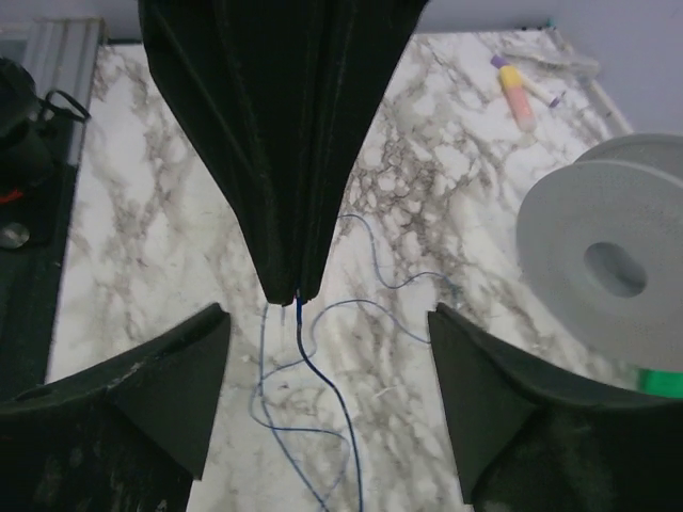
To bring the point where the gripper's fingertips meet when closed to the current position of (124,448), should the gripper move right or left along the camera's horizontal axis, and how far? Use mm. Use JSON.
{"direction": "left", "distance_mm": 38}

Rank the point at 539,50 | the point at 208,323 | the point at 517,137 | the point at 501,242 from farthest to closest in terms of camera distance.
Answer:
1. the point at 539,50
2. the point at 517,137
3. the point at 501,242
4. the point at 208,323

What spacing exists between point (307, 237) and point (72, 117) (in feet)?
1.82

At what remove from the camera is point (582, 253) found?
376 mm

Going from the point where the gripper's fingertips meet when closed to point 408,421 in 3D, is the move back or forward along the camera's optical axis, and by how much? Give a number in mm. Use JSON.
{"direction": "forward", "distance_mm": 232}

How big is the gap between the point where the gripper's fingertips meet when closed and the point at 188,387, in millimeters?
53

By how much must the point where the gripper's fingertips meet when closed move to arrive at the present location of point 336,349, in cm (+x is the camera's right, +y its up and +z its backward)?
(-0.2, -6.9, -25.9)

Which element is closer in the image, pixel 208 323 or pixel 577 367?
pixel 208 323

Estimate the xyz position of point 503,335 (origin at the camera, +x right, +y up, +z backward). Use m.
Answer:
(0.163, -0.079, -0.429)

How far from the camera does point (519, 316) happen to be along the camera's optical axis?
0.44m

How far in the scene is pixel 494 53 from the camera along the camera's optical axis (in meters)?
0.66

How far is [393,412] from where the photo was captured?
38.4 cm

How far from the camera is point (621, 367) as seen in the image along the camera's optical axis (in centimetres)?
42.3

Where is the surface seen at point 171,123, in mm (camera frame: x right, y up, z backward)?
(-222, 174, -533)

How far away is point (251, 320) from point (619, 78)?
2.085ft

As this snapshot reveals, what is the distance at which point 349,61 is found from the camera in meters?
0.08

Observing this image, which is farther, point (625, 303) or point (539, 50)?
point (539, 50)

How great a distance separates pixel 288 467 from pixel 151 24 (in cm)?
34.6

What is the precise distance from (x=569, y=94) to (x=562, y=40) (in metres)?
0.15

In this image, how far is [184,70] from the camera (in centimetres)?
11.1

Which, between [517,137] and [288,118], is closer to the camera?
[288,118]

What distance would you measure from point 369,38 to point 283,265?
55mm

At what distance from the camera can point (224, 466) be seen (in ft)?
1.16

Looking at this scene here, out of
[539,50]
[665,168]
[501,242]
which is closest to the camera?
[665,168]

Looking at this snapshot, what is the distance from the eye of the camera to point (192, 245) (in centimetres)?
45.0

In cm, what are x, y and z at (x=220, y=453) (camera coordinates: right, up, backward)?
(-10.7, -16.7, -35.6)

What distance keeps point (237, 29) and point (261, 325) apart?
0.37 meters
